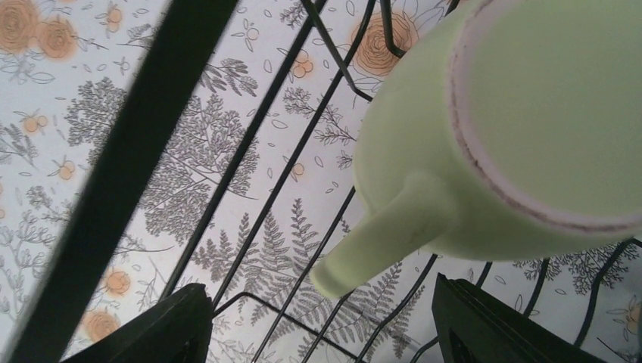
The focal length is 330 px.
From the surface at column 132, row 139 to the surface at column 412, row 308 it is 19 cm.
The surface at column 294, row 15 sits 21 cm from the camera.
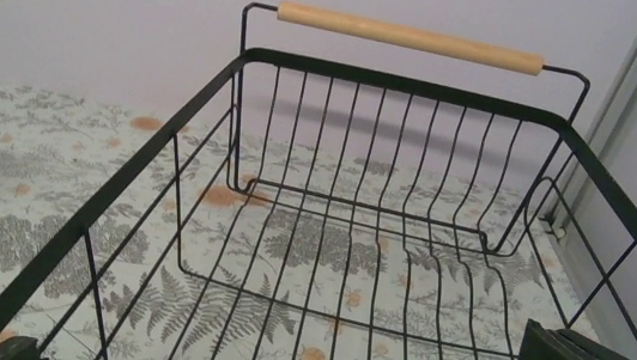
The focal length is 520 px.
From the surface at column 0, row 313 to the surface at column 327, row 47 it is 50 cm.
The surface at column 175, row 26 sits 62 cm from the camera.
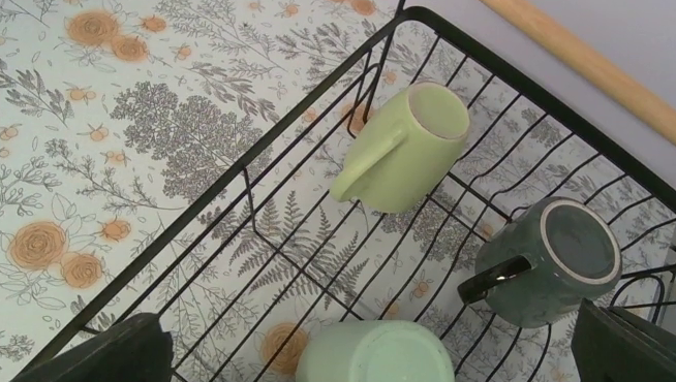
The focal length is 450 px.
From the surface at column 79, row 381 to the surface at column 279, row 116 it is 40 cm.
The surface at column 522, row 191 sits 48 cm from the camera.
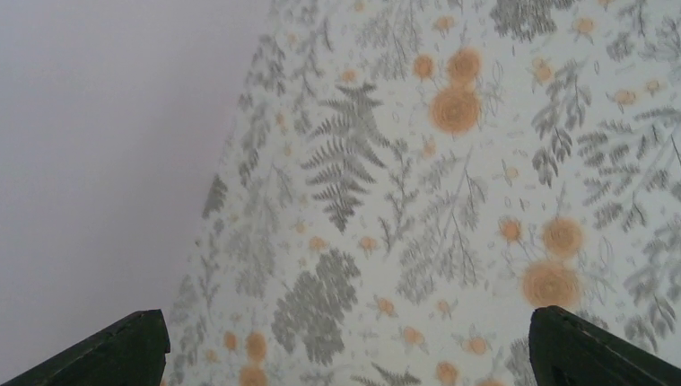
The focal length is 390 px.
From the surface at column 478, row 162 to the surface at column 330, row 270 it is 18 cm.
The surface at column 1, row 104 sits 28 cm from the camera.
